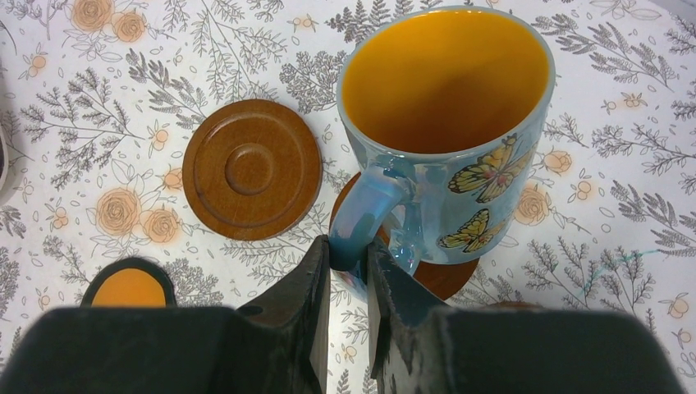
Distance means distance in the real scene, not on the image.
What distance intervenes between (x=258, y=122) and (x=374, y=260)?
0.197 m

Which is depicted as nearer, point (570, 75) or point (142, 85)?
point (570, 75)

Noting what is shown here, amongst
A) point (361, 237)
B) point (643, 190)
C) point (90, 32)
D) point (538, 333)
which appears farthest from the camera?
point (90, 32)

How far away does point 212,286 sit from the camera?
0.901ft

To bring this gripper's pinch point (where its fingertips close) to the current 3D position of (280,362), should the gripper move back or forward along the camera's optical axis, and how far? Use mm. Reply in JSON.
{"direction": "back", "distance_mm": 99}

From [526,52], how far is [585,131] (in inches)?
6.65

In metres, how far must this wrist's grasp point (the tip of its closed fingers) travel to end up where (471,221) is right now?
0.052

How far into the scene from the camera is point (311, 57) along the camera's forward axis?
286 mm

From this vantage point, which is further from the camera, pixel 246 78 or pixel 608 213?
pixel 246 78

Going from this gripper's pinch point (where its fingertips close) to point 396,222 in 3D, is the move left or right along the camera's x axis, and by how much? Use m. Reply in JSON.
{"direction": "right", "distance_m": 0.020}

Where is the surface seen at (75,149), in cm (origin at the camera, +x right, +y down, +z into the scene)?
(-23.5, -4.4, 29.8)

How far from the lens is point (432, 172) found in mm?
123

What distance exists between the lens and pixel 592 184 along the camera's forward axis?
0.835 ft

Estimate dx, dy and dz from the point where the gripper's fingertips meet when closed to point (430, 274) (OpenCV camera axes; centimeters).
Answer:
(5.6, 3.3, 9.8)

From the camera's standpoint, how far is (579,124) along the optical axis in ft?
0.851

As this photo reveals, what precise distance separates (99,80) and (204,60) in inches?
3.78

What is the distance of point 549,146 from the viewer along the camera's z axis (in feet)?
0.853

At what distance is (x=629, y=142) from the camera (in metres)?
0.255

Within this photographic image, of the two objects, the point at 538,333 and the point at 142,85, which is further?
the point at 142,85

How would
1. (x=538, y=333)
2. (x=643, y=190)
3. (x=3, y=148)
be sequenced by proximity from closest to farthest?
(x=538, y=333), (x=643, y=190), (x=3, y=148)

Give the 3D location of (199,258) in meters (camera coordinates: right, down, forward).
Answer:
(-0.119, 0.045, 0.278)

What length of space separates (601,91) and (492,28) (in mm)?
181

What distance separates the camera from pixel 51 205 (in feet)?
0.969

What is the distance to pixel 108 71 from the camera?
0.303 m

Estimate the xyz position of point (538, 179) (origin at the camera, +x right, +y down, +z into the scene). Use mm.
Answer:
(137, -16, 259)

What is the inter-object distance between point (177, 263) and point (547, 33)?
33.8cm

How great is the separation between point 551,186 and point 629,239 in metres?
0.064
